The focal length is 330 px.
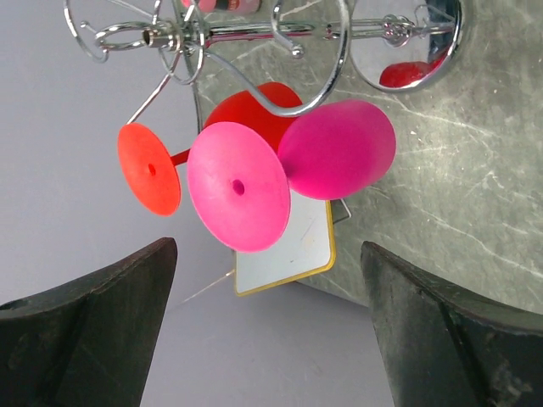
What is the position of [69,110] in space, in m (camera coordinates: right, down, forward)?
(-0.359, -0.170, 0.586)

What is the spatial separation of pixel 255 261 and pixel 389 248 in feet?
0.77

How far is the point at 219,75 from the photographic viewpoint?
26.34 inches

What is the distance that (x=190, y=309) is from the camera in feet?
2.48

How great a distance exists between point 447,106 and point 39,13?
64.0 cm

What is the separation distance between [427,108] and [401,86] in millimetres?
43

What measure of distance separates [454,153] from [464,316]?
40.1 cm

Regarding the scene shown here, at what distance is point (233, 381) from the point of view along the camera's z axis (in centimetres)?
54.0

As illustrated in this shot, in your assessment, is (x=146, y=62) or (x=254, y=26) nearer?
(x=254, y=26)

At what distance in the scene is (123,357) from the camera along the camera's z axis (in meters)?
0.10

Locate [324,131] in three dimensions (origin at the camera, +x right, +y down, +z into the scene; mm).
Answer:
(39, -54, 241)

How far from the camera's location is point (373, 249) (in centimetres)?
13.2

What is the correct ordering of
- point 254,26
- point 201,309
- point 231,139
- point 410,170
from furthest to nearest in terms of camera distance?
point 201,309, point 410,170, point 254,26, point 231,139

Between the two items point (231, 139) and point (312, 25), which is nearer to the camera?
point (231, 139)

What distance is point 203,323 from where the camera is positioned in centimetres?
69.8

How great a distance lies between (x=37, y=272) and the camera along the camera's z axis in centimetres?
57.9

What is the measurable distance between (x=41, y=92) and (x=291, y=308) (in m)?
0.60

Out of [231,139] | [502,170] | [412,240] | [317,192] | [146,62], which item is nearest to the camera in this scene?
[231,139]

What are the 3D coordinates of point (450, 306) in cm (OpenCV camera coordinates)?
(4.2, 2.3, 7.6)

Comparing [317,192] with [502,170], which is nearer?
[317,192]

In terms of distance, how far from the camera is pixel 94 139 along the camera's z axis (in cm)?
62.0

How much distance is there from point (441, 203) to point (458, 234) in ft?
0.16

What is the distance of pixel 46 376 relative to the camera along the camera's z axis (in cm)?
6.6
